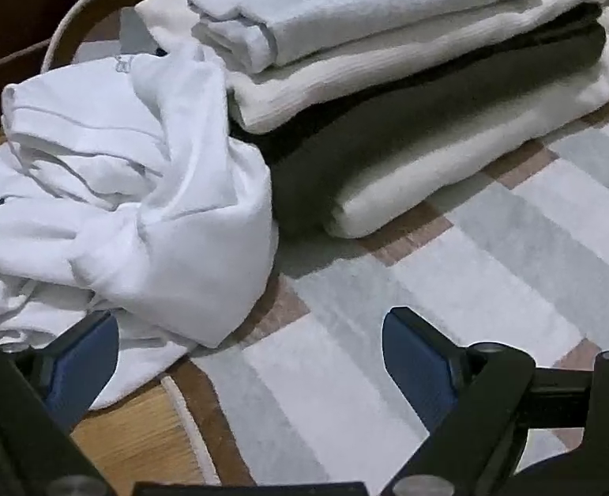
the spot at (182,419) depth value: 0.364 metres
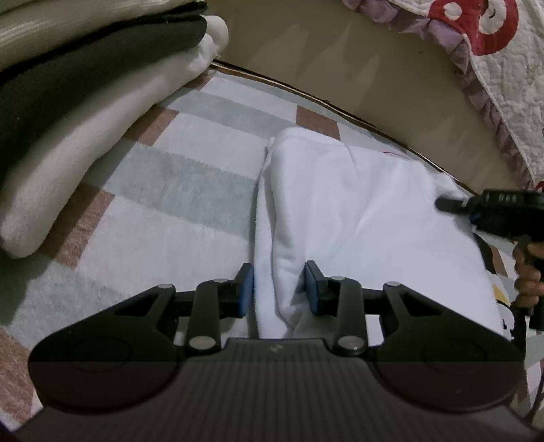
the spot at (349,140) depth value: 0.358 metres
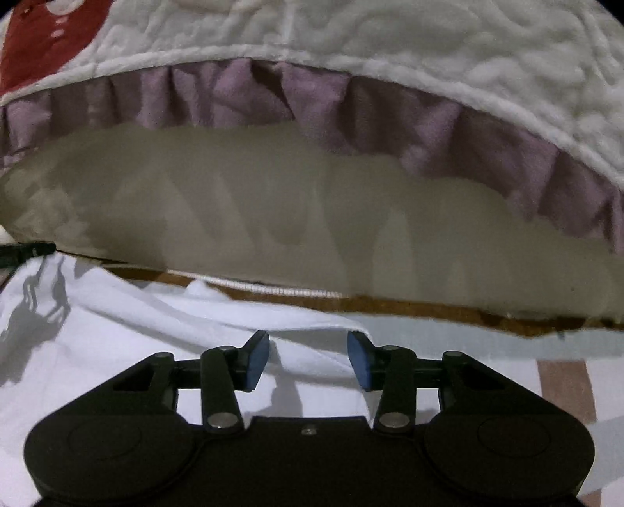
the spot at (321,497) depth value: 0.037 metres
